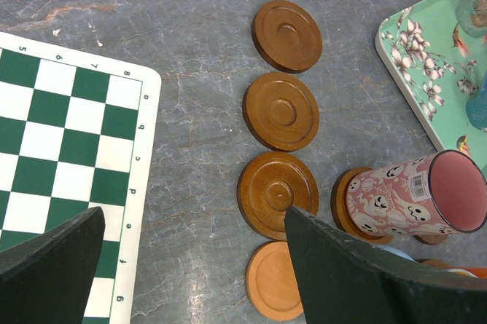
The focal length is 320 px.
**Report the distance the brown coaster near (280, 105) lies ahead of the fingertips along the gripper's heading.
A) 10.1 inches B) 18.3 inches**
A

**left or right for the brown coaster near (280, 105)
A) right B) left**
A

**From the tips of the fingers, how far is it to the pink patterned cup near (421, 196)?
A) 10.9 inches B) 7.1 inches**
A

